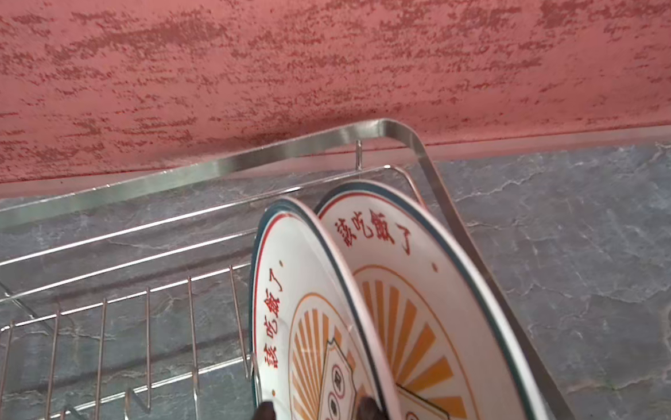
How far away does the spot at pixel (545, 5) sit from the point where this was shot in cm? I'd estimate 28.5 cm.
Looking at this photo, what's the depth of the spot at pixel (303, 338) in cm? That's 15.6 cm.
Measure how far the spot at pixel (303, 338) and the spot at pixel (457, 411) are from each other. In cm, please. Straight line: 6.0 cm.
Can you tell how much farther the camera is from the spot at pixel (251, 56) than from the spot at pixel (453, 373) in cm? 15.7 cm.
